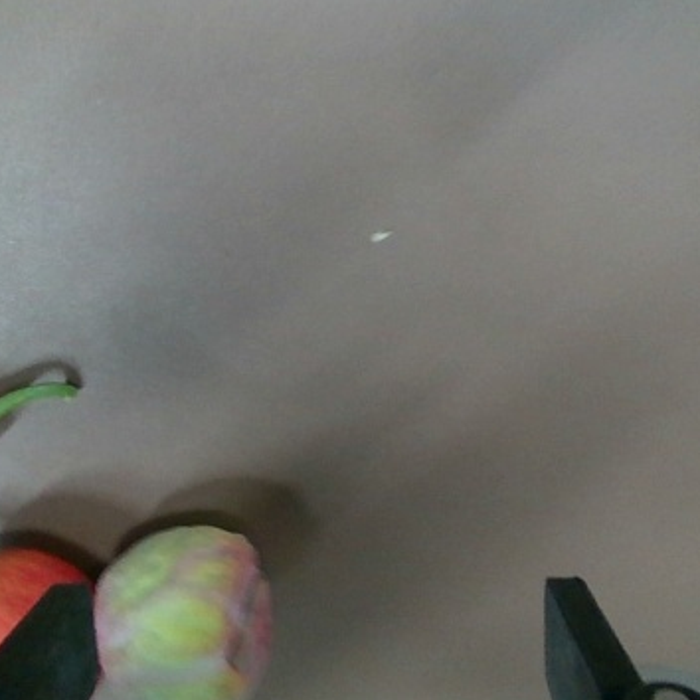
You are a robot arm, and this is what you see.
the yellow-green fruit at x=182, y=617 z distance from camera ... 291 mm
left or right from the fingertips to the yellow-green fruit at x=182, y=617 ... left
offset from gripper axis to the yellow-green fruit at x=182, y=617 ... left: 60 mm and down: 70 mm
